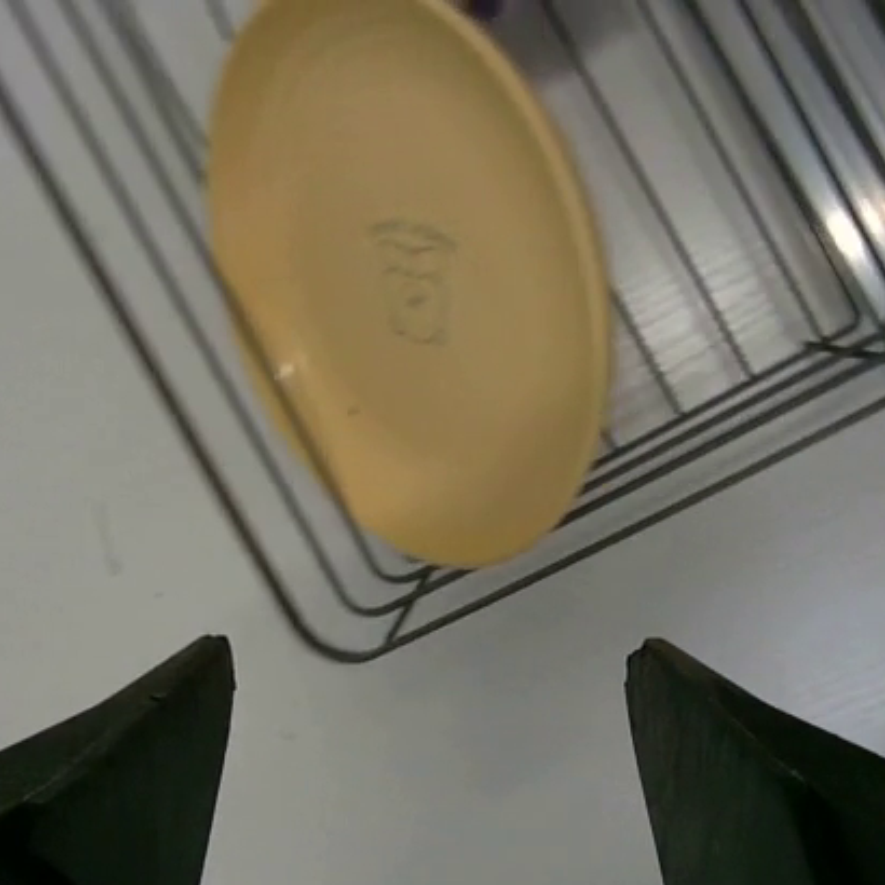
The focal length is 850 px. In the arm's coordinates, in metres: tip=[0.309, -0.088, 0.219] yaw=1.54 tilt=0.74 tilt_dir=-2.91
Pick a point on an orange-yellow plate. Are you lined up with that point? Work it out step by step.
Orange-yellow plate: at (409, 249)
Where the gripper would land if lowered straight down: (524, 539)
Error right in the picture ≈ -0.044 m
Error up in the picture ≈ 0.095 m
Picture right, in the arm's axes = (cos(yaw), sin(yaw)) = (cos(1.54), sin(1.54)) = (0.031, 1.000)
Picture up, in the arm's axes = (-sin(yaw), cos(yaw)) = (-1.000, 0.031)
Move = error right * picture right + error up * picture up = -0.044 * (0.031, 1.000) + 0.095 * (-1.000, 0.031) = (-0.096, -0.041) m
Goal = tip + move = (0.309, -0.088) + (-0.096, -0.041) = (0.213, -0.129) m
Distance to move = sqrt((-0.096)^2 + (-0.041)^2) = 0.104 m
Lined up (within 0.02 m)? 0.104 >= 0.02, so no
